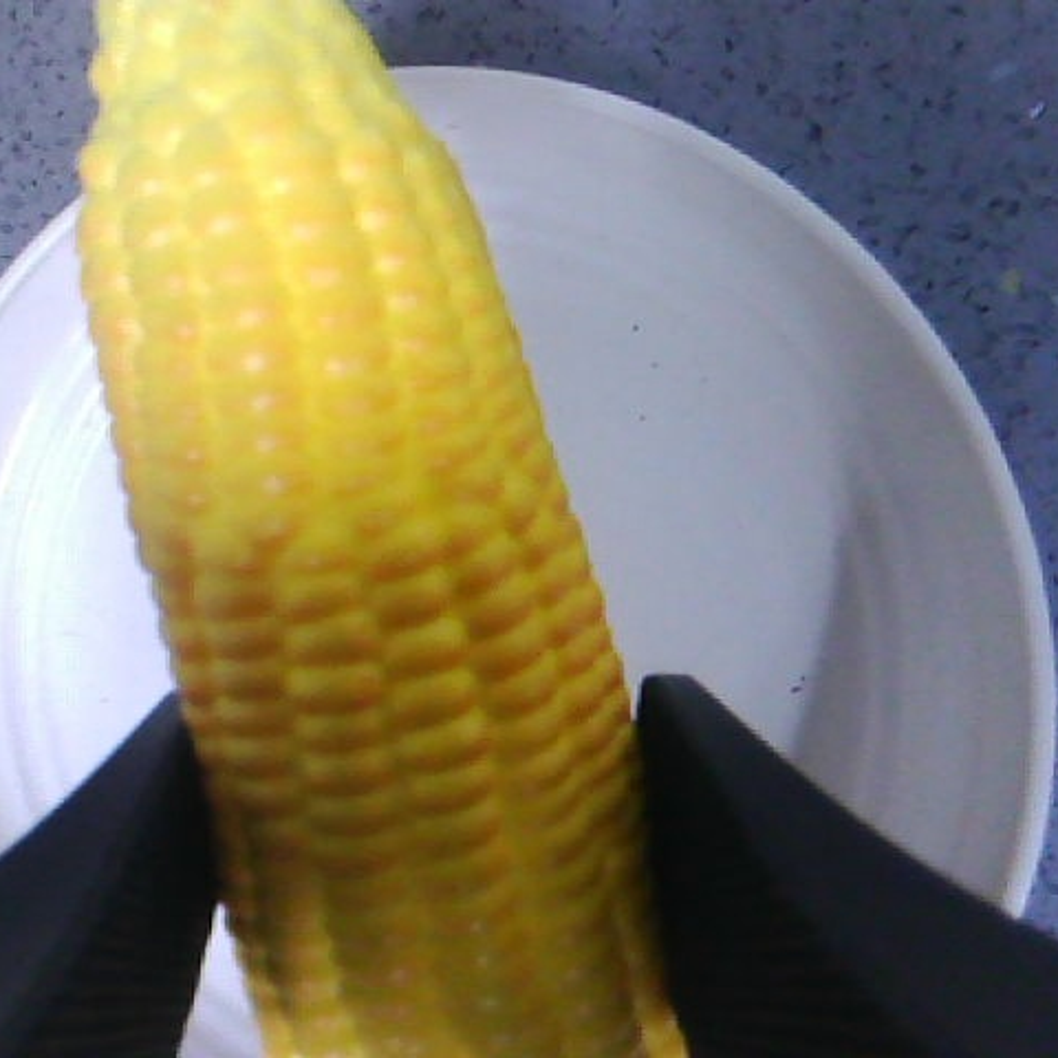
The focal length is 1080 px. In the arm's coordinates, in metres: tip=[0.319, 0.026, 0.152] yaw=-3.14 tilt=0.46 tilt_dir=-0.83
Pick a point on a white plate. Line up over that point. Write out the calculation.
White plate: pixel (792, 486)
Spot straight below the gripper: (426, 757)
Offset right in the image ≈ 0.039 m
Offset up in the image ≈ 0.029 m
Image right, in the arm's axes = (cos(yaw), sin(yaw)) = (cos(-3.14), sin(-3.14)) = (-1.000, -0.002)
Image up, in the arm's axes = (-sin(yaw), cos(yaw)) = (0.002, -1.000)
Move = offset right × image right + offset up × image up = 0.039 × (-1.000, -0.002) + 0.029 × (0.002, -1.000) = (-0.039, -0.029) m
New position = tip + move = (0.319, 0.026) + (-0.039, -0.029) = (0.280, -0.003) m
Length of the move = √((-0.039)² + (-0.029)²) = 0.049 m
Lined up before the move (within 0.02 m)? 0.049 ≥ 0.02, so no
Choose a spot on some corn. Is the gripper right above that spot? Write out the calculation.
Corn: pixel (360, 541)
Spot straight below the gripper: (426, 757)
Offset right in the image ≈ 0.000 m
Offset up in the image ≈ 0.027 m
Image right, in the arm's axes = (cos(yaw), sin(yaw)) = (cos(-3.14), sin(-3.14)) = (-1.000, -0.002)
Image up, in the arm's axes = (-sin(yaw), cos(yaw)) = (0.002, -1.000)
Move = offset right × image right + offset up × image up = 0.000 × (-1.000, -0.002) + 0.027 × (0.002, -1.000) = (0.000, -0.027) m
New position = tip + move = (0.319, 0.026) + (0.000, -0.027) = (0.319, -0.001) m
Length of the move = √(0.000² + (-0.027)²) = 0.027 m
Lined up (within 0.02 m)? 0.027 ≥ 0.02, so no
